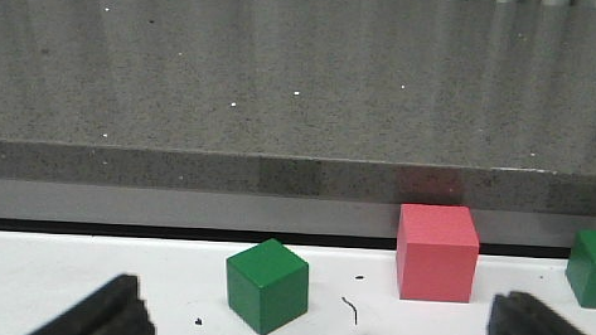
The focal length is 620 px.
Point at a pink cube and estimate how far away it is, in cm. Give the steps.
Pixel: (436, 241)
Opposite edges: (436, 300), (439, 206)
Span in pixels = sqrt((439 - 436)**2 + (300 - 206)**2) = 94 px
True span ~ 8.1 cm
Depth = focal length * true span / span in pixels = 620 * 8.1 / 94 = 53.4 cm
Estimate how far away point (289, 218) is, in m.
0.578
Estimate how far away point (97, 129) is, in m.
0.571
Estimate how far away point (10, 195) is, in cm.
57.4
